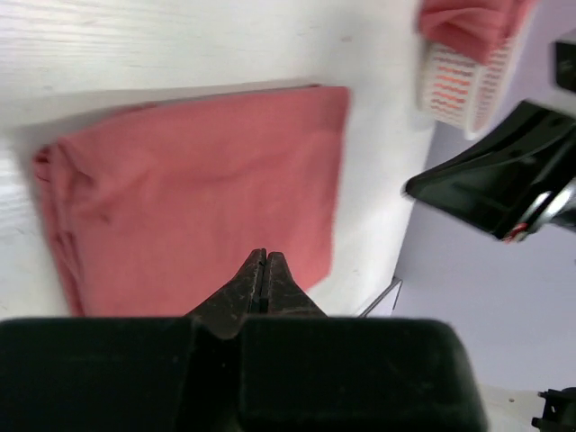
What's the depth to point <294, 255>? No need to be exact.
Maybe 13 inches.
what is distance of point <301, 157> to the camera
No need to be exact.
Approximately 12 inches.
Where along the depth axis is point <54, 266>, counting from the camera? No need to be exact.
I'd say 8 inches.
